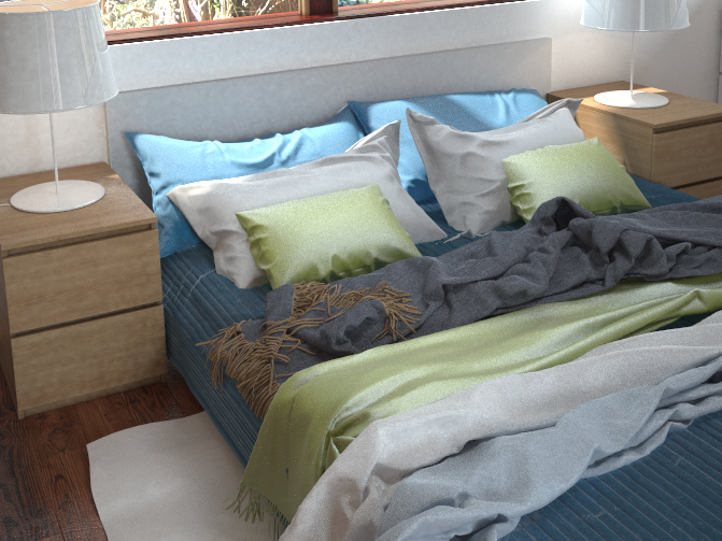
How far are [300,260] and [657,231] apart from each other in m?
0.97

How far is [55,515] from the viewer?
7.58 feet

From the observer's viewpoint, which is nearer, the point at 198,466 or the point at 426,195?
the point at 198,466

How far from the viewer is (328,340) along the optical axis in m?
2.31

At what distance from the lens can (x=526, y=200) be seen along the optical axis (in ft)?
10.1

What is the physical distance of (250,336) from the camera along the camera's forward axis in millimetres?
2446

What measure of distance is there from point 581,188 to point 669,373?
1021 mm

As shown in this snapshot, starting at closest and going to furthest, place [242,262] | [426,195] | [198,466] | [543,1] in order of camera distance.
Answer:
[198,466], [242,262], [426,195], [543,1]

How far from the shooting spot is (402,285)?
251cm

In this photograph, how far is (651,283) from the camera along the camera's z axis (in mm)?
2545

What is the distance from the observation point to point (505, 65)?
377 cm

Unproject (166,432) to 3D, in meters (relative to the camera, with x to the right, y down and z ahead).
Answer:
(-0.51, 0.42, 2.58)

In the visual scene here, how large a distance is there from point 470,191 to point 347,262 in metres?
0.63

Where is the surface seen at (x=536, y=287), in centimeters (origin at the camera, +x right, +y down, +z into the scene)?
(43, 4, 243)

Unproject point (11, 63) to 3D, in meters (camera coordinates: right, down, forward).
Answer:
(-0.95, -0.55, 2.45)

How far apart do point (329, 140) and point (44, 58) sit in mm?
1096

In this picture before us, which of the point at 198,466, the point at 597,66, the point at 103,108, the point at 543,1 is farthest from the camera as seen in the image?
the point at 597,66

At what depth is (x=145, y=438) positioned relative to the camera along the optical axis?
8.37 feet

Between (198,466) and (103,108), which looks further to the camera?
(103,108)

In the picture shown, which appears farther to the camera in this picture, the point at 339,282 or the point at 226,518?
the point at 339,282

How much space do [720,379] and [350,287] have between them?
2.93 feet

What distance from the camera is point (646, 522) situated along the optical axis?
183 centimetres

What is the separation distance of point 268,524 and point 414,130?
55.7 inches
